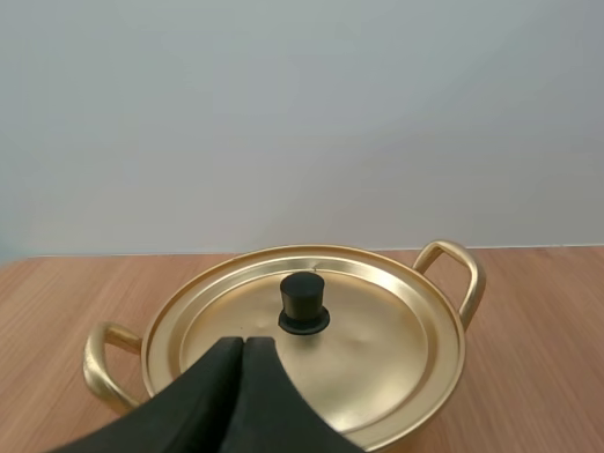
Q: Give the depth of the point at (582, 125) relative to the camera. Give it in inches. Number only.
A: 14.8
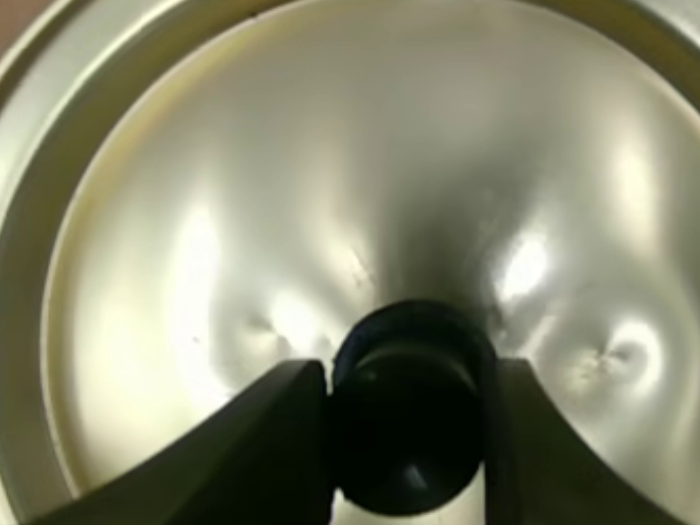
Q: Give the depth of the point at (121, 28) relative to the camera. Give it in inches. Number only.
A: 6.3
